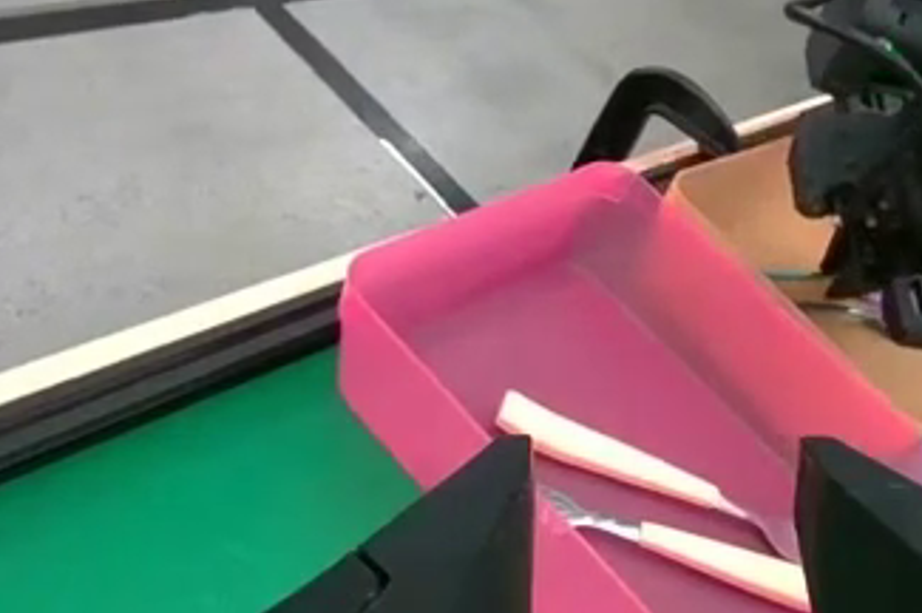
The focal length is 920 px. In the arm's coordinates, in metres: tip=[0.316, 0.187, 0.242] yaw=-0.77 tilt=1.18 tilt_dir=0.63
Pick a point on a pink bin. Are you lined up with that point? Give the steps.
Pink bin: pixel (568, 296)
Going straight down, the gripper lands: below the image
Offset right in the image ≈ 0.077 m
Offset up in the image ≈ 0.296 m
Image right, in the arm's axes = (cos(yaw), sin(yaw)) = (cos(-0.77), sin(-0.77)) = (0.718, -0.696)
Image up, in the arm's axes = (-sin(yaw), cos(yaw)) = (0.696, 0.718)
Move = offset right * image right + offset up * image up = 0.077 * (0.718, -0.696) + 0.296 * (0.696, 0.718) = (0.261, 0.159) m
Goal = tip + move = (0.316, 0.187) + (0.261, 0.159) = (0.577, 0.346) m
Distance to move = sqrt(0.261^2 + 0.159^2) = 0.306 m
Lined up (within 0.02 m)? 0.306 >= 0.02, so no
